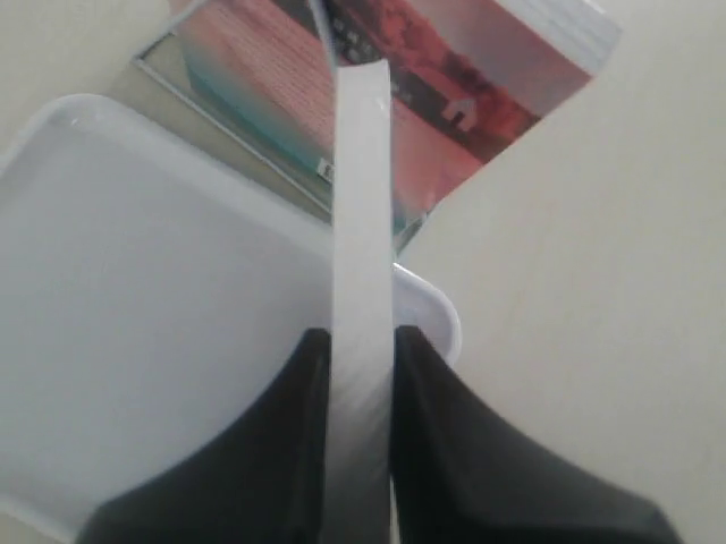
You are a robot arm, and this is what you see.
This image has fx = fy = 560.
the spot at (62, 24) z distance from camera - 0.315 m
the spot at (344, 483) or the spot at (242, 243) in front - The spot at (344, 483)
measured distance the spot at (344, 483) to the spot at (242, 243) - 0.221 m
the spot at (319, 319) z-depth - 0.308 m
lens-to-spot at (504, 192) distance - 0.346 m
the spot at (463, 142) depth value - 0.183 m
